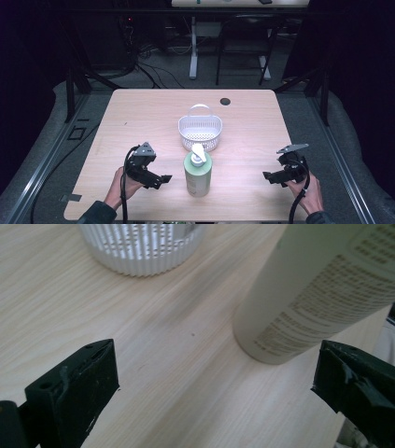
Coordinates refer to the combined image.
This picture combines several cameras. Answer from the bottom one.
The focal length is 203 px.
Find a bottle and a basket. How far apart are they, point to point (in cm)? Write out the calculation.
Bottle: at (316, 290), depth ≈ 11.9 cm
Basket: at (140, 246), depth ≈ 19.6 cm
Difference across the image ≈ 13.9 cm
Depth difference = 19.6 - 11.9 = 7.7 cm
Straight-line distance = √(difference across the image² + depth difference²) = √(13.9² + 7.7²) = 15.9 cm
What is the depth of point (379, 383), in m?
0.063
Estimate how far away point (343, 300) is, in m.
0.114
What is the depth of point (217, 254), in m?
0.267
